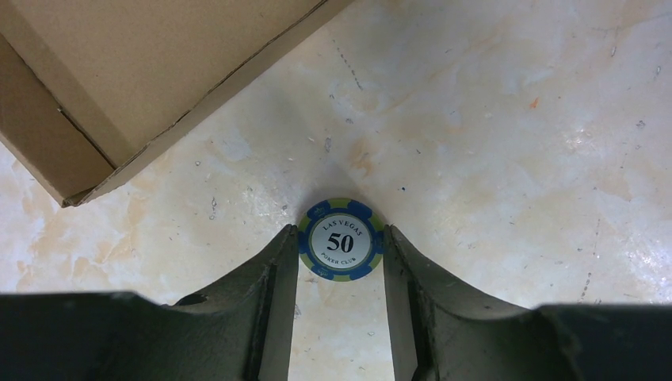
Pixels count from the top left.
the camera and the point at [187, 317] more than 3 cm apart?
yes
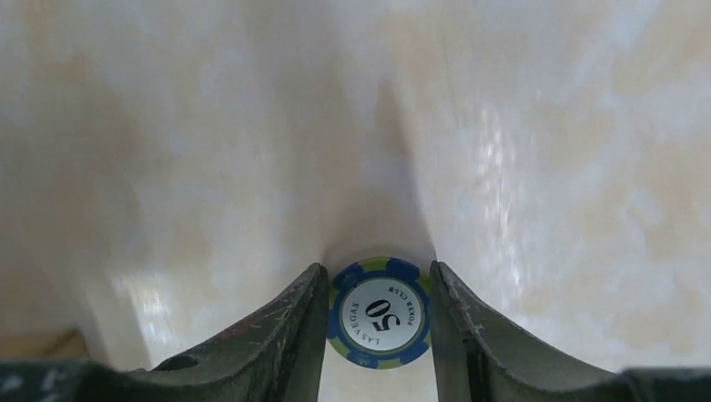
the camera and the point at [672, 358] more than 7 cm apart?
yes
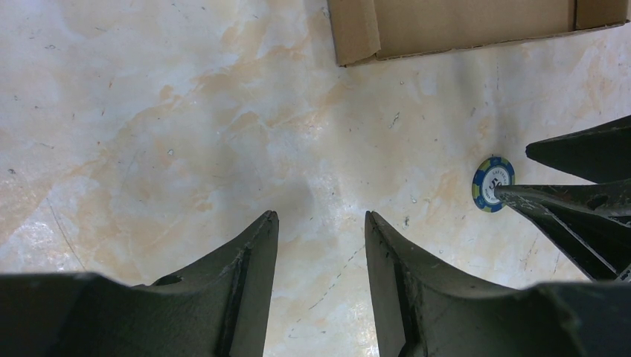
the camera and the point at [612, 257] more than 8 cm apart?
yes
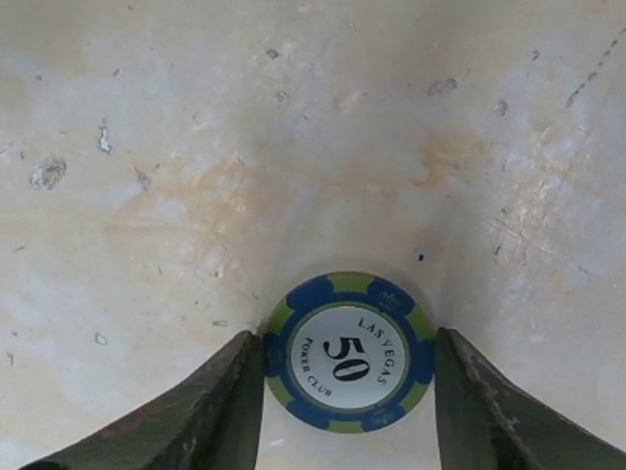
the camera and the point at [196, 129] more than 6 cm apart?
yes
